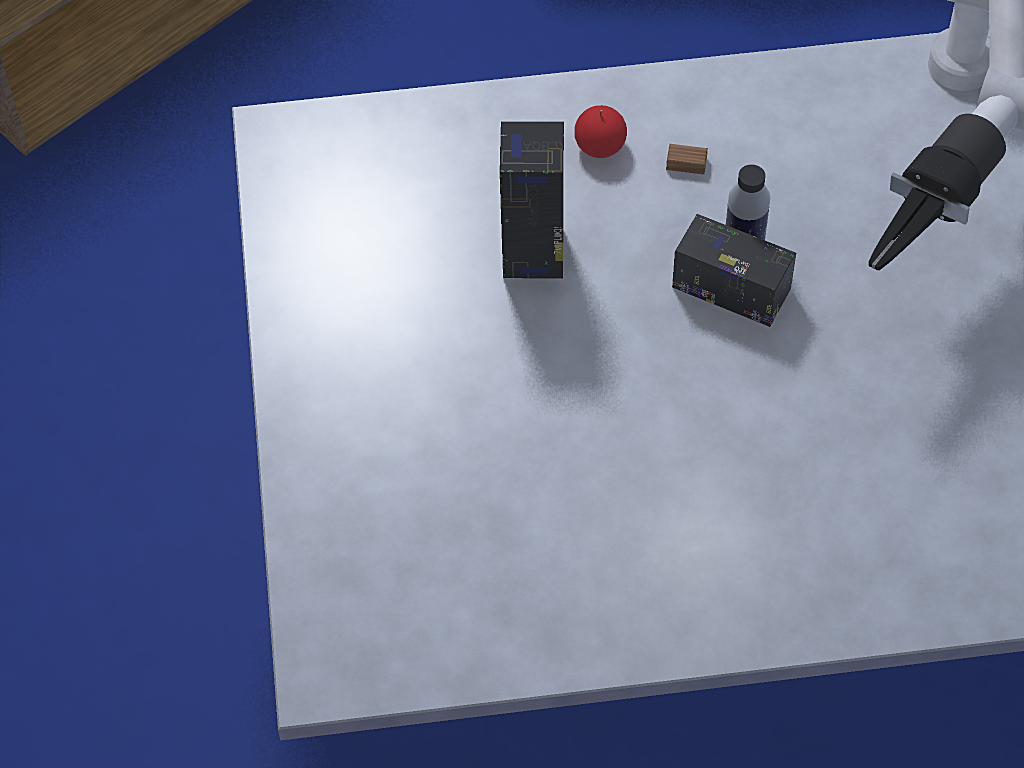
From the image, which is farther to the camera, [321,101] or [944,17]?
[944,17]

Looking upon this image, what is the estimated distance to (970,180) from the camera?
247.4cm

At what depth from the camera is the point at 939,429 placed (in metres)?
2.52

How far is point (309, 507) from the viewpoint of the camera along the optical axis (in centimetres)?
247.8

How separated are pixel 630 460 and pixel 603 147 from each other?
409 mm

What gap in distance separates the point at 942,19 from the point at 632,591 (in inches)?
65.62

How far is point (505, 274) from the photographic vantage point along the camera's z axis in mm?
2631

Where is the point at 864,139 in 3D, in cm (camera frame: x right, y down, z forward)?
(42.2, -29.3, 273.9)

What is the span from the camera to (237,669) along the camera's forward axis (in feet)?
10.30

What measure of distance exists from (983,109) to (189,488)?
4.344ft

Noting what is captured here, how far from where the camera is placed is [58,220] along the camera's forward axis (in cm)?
355.7

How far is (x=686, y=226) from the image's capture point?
267.4cm

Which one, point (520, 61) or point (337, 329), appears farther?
point (520, 61)

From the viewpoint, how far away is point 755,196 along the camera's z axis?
255.8 cm

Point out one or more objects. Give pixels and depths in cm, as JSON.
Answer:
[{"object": "box", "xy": [532, 199], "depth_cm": 251.0}]

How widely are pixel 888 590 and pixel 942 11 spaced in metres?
1.61

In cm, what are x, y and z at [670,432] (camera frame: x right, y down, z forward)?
(17.5, 5.4, 252.2)
